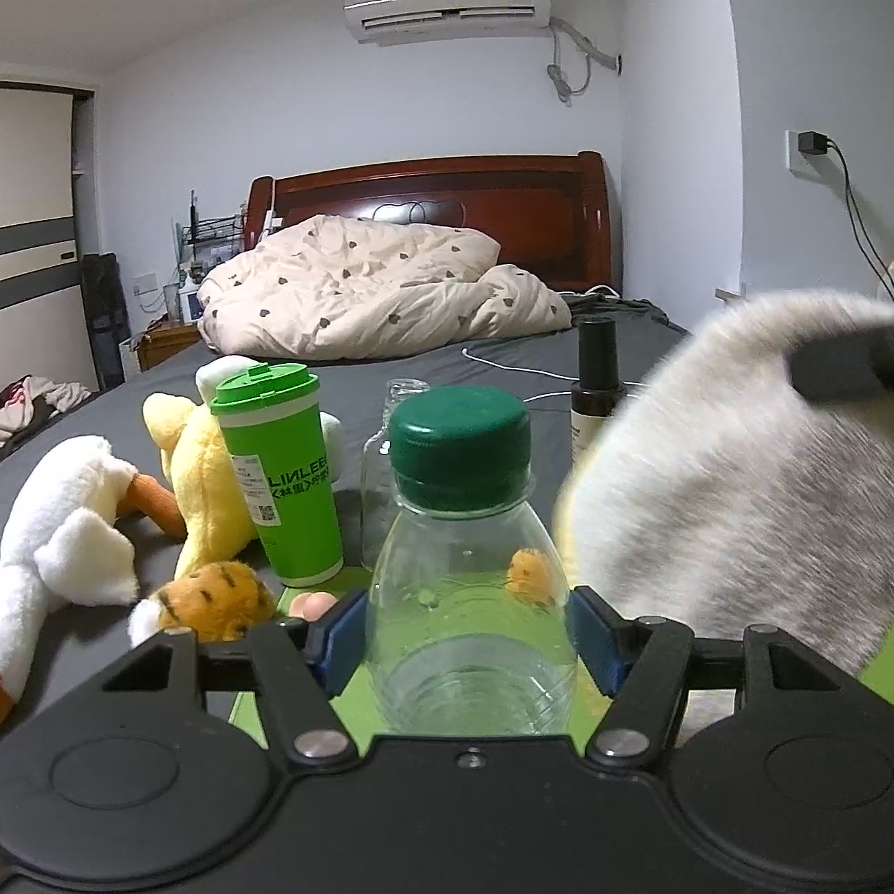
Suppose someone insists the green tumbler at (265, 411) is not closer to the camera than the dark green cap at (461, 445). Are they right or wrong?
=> Right.
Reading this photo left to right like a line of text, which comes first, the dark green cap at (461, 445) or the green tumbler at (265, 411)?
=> The green tumbler.
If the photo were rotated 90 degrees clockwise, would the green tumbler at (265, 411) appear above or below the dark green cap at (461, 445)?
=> Above.
